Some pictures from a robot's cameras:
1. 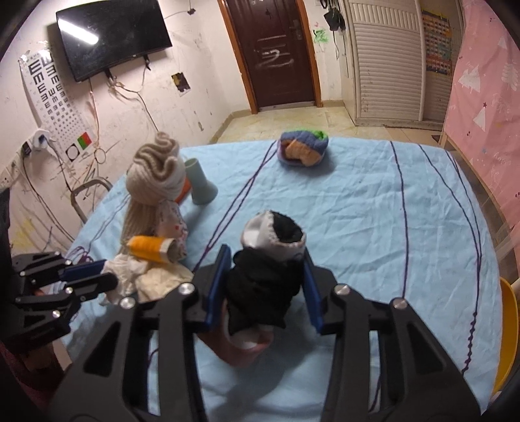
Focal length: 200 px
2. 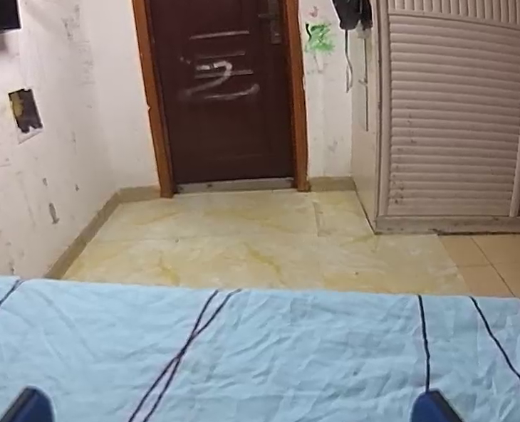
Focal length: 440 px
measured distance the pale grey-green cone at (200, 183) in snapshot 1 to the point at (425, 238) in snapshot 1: 23.1 cm
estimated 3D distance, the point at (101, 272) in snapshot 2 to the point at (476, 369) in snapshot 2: 187.6 cm
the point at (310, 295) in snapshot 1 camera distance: 8.3 cm
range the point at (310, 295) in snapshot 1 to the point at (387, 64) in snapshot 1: 196.5 cm
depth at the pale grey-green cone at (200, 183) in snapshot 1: 21.3 cm
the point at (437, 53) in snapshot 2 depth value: 171.3 cm
